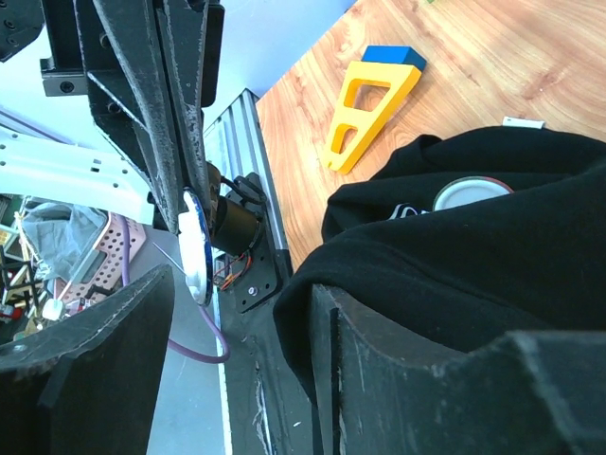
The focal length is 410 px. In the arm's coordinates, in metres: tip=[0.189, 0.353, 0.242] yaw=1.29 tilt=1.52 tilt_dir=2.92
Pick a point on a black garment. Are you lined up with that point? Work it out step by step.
Black garment: at (535, 258)
Spot straight below the gripper: (238, 274)
Error right in the image ~ 0.073 m
Error up in the image ~ 0.031 m
Image right, in the arm's axes = (cos(yaw), sin(yaw)) = (cos(1.29), sin(1.29)) = (0.277, 0.961)
Image up, in the arm's axes = (-sin(yaw), cos(yaw)) = (-0.961, 0.277)
Move = error right * image right + error up * image up = 0.073 * (0.277, 0.961) + 0.031 * (-0.961, 0.277) = (-0.010, 0.079) m
New position = tip + move = (0.189, 0.353) + (-0.010, 0.079) = (0.179, 0.432) m
Distance to move = sqrt((-0.010)**2 + 0.079**2) = 0.080 m
Lined up (within 0.02 m)? 0.080 >= 0.02, so no
